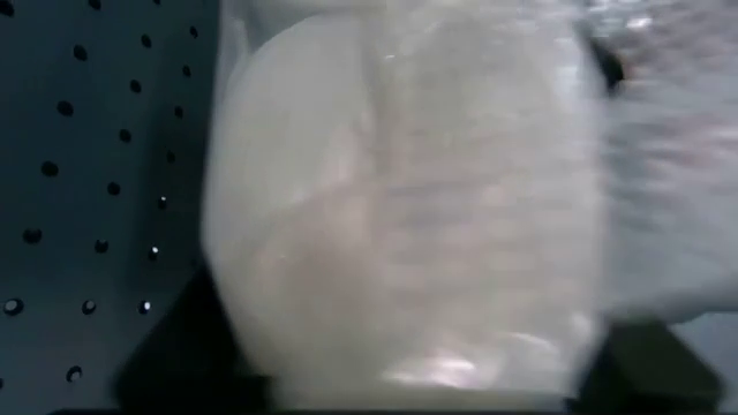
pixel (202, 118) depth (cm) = 21.2
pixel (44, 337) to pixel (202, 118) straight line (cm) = 12.5
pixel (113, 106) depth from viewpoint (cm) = 17.3
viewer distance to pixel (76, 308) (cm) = 15.6
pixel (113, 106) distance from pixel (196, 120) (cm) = 4.2
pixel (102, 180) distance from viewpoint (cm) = 16.8
